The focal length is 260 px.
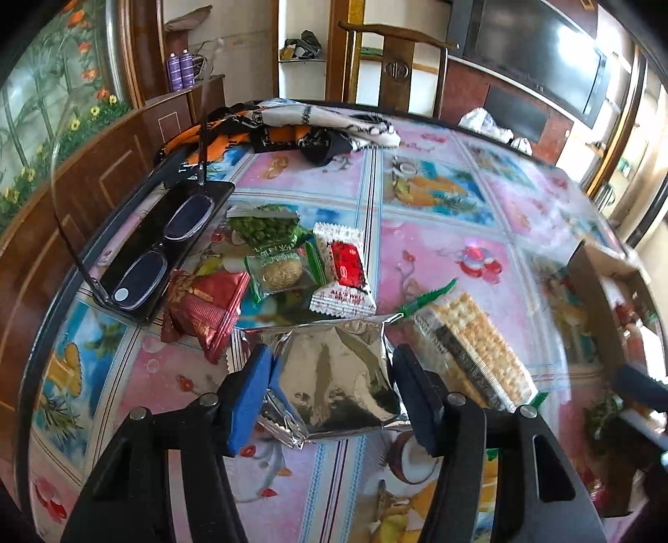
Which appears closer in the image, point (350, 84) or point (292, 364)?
point (292, 364)

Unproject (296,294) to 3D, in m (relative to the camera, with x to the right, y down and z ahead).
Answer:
(-0.024, 0.009, 0.168)

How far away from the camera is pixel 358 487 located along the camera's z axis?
0.328ft

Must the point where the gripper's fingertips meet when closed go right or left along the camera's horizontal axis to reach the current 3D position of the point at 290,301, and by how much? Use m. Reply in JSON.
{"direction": "left", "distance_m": 0.027}

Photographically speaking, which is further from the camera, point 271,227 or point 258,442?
point 271,227

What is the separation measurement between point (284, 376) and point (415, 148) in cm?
34.9

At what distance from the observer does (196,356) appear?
0.448ft

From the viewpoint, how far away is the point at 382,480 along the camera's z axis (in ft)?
0.34

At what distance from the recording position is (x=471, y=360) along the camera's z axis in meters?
0.12

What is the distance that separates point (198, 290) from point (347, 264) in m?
0.09

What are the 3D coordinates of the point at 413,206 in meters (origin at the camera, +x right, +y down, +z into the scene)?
(0.079, -0.073, 0.234)

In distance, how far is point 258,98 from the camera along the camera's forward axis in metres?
1.21

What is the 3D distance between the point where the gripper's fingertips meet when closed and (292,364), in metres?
0.02

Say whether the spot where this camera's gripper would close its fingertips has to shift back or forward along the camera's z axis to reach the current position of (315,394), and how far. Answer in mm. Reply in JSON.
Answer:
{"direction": "back", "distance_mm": 22}

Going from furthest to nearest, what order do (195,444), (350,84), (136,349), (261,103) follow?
(350,84) → (261,103) → (136,349) → (195,444)

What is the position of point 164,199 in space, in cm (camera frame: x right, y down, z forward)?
(-17.0, -8.3, 21.0)

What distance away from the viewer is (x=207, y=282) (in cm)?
13.4

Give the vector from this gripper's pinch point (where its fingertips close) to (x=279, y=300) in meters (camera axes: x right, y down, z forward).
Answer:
(-0.035, -0.022, 0.035)

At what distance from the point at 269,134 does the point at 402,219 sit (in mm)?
221

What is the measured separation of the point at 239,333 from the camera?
0.422 ft

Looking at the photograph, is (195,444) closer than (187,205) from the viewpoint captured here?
Yes

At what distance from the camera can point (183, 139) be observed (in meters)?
0.29

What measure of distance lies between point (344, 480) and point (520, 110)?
6.213 feet

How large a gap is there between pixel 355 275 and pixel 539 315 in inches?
6.55

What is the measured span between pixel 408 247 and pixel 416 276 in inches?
1.14

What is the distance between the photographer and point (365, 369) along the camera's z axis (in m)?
0.11

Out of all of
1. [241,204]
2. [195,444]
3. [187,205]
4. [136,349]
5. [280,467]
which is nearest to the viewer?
[195,444]
